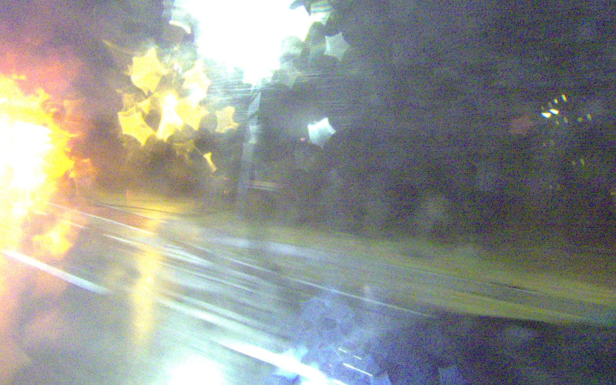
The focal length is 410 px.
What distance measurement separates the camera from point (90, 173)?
41.6m

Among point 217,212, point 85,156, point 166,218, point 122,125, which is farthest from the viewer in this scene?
point 122,125

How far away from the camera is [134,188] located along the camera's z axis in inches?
1540

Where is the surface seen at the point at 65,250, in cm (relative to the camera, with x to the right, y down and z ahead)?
(-486, 112, 832)

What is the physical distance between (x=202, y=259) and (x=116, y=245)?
206 cm

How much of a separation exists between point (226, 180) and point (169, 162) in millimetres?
6713

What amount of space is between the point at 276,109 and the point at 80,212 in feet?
35.1

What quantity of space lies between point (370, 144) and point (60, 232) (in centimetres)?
1546

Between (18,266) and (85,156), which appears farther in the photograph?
(85,156)

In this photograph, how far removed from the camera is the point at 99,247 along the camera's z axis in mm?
9461

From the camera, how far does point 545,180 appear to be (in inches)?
657

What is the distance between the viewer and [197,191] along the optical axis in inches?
1725

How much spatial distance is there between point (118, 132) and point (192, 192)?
51.6 feet

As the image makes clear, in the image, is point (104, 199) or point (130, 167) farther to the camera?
point (130, 167)

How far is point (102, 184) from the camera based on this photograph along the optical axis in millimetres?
40012

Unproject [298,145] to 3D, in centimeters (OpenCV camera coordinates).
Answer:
(-55, -271, 2499)

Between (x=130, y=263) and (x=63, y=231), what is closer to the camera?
(x=130, y=263)

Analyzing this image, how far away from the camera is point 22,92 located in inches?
796

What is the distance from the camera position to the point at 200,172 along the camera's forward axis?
49.3 m

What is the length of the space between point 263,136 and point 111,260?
470cm

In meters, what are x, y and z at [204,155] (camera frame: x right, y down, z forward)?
(-13.08, -4.49, 52.57)

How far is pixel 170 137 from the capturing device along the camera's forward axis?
5281cm

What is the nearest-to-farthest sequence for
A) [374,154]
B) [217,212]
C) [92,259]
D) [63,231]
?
1. [92,259]
2. [63,231]
3. [374,154]
4. [217,212]
